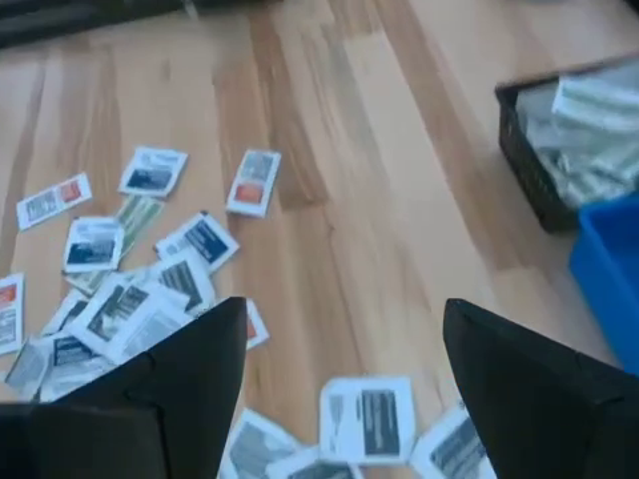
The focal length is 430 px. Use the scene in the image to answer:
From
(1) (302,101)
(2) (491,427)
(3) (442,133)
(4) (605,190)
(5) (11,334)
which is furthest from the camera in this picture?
(1) (302,101)

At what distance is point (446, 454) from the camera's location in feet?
0.821

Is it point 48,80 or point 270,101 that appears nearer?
point 270,101

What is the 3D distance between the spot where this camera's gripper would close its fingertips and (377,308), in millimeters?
192

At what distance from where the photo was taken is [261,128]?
1.254 ft

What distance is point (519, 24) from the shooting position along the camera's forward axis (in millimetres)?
417

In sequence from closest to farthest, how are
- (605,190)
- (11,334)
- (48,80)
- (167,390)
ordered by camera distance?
(167,390) < (605,190) < (11,334) < (48,80)

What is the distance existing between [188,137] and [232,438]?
0.833 feet

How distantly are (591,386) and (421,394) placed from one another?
8.59 inches

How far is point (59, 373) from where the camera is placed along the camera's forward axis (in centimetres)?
27.8

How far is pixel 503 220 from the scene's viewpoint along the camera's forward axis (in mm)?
320

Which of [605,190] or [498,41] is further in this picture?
[498,41]

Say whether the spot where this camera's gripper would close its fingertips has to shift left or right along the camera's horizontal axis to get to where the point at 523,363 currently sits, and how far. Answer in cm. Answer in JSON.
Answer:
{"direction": "right", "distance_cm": 2.8}

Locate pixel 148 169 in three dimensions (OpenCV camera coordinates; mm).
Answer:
(-148, -61, 369)

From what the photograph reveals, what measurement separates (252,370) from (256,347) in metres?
0.015

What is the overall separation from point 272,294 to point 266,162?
0.116 metres

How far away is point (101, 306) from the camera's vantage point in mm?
295

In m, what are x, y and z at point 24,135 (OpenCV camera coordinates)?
(-0.282, -0.100, 0.402)

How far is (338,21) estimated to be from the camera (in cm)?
44.2

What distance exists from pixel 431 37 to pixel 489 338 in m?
0.403

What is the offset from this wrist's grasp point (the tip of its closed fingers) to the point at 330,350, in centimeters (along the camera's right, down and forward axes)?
(0.0, 5.4, 17.6)

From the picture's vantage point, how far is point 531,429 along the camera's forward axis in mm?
73

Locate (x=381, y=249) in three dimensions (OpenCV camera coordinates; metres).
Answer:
(0.045, 0.007, 0.317)

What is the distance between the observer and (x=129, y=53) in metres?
0.446

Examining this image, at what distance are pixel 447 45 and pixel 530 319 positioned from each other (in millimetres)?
268

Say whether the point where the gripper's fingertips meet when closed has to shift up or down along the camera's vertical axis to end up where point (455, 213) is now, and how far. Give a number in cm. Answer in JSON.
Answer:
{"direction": "up", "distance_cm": 3.8}
